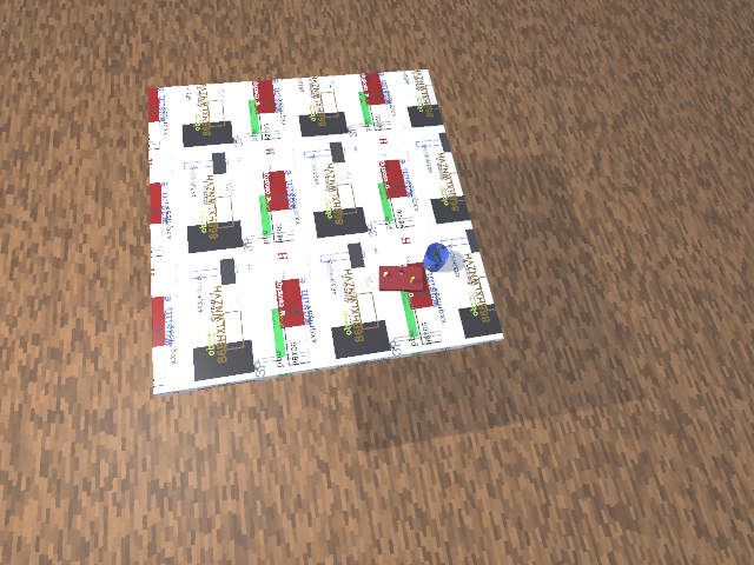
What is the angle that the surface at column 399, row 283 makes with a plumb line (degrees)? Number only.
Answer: 88
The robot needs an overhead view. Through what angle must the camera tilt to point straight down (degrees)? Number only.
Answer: 22
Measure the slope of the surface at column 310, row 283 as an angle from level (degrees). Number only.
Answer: 0
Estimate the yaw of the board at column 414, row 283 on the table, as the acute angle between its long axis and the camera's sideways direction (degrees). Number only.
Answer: 1
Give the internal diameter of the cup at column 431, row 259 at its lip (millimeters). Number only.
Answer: 45
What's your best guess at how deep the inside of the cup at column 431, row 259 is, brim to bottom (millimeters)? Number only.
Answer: 43
